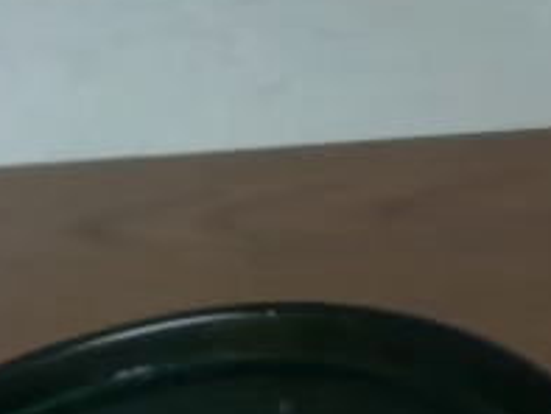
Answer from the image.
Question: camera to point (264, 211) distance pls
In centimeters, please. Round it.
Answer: 57 centimeters or so.

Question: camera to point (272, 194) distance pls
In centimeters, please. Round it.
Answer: 59 centimeters or so.

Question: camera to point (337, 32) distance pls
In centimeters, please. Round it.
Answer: 61 centimeters or so.

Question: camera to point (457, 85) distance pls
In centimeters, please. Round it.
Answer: 60 centimeters or so.

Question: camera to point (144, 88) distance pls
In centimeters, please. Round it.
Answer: 67 centimeters or so.

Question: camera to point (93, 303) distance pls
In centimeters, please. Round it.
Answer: 51 centimeters or so.

